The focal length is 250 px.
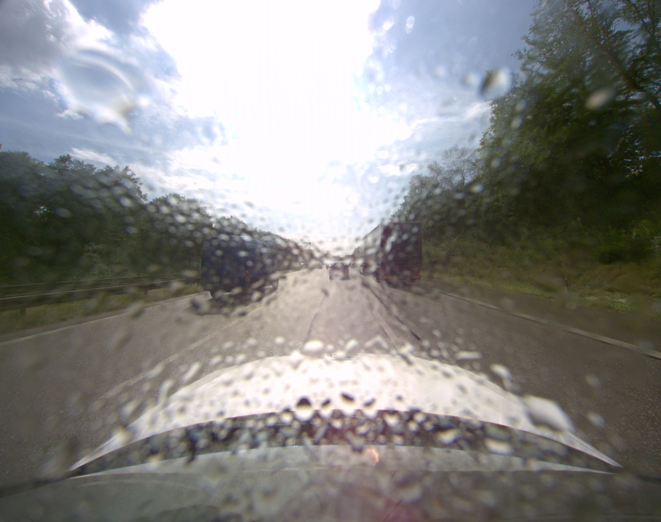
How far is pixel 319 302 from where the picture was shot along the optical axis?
9.13 meters

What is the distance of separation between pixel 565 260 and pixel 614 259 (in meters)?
2.29

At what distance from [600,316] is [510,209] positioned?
19.6 m

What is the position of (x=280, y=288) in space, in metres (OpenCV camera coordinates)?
(-3.12, 1.66, 14.18)

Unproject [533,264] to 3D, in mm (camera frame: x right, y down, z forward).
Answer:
(12597, 321, 15732)

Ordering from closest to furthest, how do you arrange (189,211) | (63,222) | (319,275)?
1. (319,275)
2. (63,222)
3. (189,211)

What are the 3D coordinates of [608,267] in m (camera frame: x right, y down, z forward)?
(12.26, 0.34, 11.11)

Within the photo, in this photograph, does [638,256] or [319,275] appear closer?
[638,256]

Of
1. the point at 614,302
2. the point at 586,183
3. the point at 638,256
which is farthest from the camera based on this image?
the point at 586,183

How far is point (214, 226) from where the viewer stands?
7749 cm

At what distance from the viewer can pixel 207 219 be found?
60.9 metres

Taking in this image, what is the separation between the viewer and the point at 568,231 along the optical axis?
53.2 ft

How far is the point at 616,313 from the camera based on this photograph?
682 centimetres

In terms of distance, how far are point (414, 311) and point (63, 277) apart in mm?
40012

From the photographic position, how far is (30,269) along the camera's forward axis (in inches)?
1064

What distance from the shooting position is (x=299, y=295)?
430 inches

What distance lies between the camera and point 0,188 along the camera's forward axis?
27.5 metres

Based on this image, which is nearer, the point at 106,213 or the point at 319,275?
the point at 319,275

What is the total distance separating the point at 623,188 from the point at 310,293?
19.2 m

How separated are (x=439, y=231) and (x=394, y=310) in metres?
37.0

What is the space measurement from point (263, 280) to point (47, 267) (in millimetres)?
34009

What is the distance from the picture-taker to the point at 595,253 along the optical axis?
1191cm
